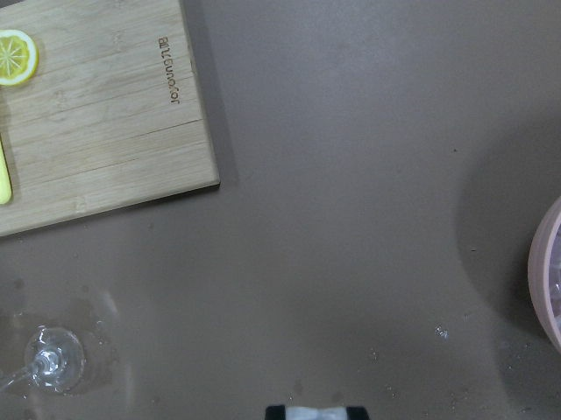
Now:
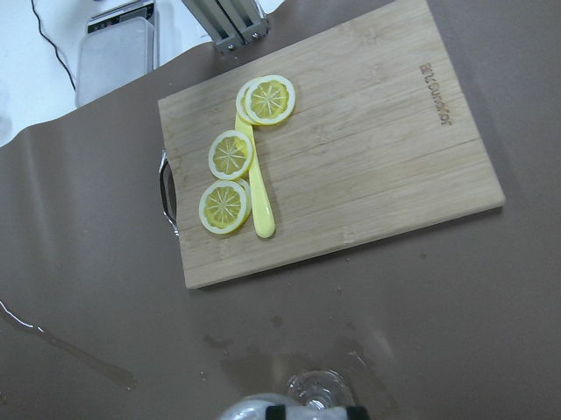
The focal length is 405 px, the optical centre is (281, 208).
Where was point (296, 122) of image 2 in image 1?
[38, 85]
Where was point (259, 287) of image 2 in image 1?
[3, 251]
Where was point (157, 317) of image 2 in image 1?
out of view
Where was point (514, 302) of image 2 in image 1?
[219, 269]
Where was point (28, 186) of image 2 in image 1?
out of view
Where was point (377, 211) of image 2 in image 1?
[108, 183]
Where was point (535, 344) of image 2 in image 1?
[229, 305]
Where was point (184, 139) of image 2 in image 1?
out of view
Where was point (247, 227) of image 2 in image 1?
out of view
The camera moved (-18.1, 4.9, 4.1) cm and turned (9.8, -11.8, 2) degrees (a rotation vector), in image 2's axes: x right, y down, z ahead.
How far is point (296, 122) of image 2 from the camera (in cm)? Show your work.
Match in image 1: (38, 85)
Lens distortion: small
Corrected for the turn = (38, 85) rotated by (-9.8, 11.8, -2) degrees = (144, 171)
Disparity in x = 144 - 296 = -152 px
Pixels from centre = 144 - 281 = -137 px
Depth = (focal length * move right - pixels from centre * move ahead) / disparity = (405 * (-18.1) - (-137) * 4.1) / (-152) = (-7330.5 - (-561.7)) / (-152) = -6768.8 / (-152) = 44.5 cm
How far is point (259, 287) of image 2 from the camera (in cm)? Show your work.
Match in image 1: (3, 251)
Lens distortion: small
Corrected for the turn = (3, 251) rotated by (-9.8, 11.8, -2) degrees = (108, 322)
Disparity in x = 108 - 259 = -151 px
Pixels from centre = 108 - 281 = -173 px
Depth = (focal length * move right - pixels from centre * move ahead) / disparity = (405 * (-18.1) - (-173) * 4.1) / (-151) = (-7330.5 - (-709.3)) / (-151) = -6621.2 / (-151) = 43.8 cm
